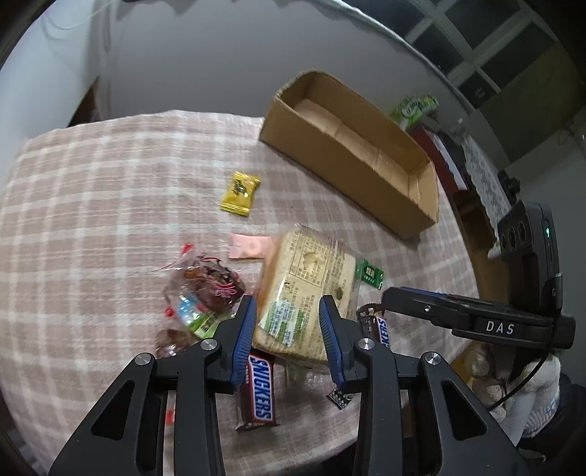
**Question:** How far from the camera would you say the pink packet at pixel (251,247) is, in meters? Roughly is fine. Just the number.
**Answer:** 0.20

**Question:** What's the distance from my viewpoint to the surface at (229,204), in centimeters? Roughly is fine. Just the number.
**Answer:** 21

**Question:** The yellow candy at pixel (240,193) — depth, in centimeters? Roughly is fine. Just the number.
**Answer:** 21

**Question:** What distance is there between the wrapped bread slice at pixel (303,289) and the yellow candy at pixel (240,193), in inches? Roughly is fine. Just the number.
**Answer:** 4

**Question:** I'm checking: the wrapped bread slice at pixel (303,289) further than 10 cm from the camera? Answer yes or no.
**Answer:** Yes.

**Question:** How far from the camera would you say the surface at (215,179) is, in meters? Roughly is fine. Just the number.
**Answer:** 0.21

